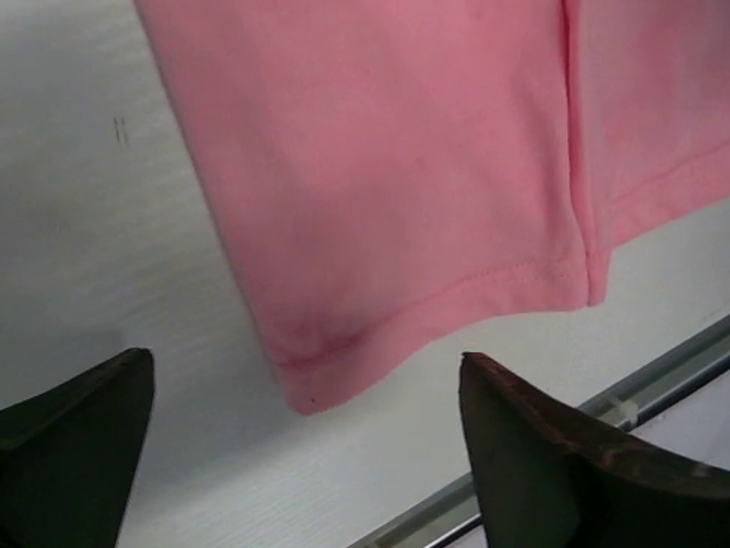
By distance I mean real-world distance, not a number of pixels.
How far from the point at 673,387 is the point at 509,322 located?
6.10 inches

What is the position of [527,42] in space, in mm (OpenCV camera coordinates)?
(50, -71, 188)

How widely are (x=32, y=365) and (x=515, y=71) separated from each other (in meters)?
0.167

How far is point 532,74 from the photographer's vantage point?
0.194 meters

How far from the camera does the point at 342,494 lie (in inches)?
9.53

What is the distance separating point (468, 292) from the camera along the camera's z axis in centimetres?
22.5

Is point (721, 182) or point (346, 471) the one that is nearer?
point (346, 471)

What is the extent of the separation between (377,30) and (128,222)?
0.083m

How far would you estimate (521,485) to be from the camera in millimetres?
103

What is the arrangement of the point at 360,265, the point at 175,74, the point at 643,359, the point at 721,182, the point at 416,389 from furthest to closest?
the point at 643,359 > the point at 721,182 > the point at 416,389 > the point at 360,265 > the point at 175,74

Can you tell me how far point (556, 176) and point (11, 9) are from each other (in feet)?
0.563

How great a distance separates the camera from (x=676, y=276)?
0.293m

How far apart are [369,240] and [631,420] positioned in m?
0.224

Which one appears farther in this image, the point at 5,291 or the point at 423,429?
the point at 423,429

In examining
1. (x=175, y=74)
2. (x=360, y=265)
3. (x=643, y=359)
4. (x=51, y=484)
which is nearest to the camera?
(x=51, y=484)

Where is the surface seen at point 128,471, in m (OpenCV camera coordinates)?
(-0.054, 0.045, 0.129)

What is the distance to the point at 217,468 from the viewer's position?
201mm

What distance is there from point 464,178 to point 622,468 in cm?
13.4

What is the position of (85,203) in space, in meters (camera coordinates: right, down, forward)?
(-0.069, -0.017, 0.142)

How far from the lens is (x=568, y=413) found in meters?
0.102

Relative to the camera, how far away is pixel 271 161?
16.2cm

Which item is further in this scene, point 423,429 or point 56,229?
point 423,429

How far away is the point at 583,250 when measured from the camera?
23.5 cm
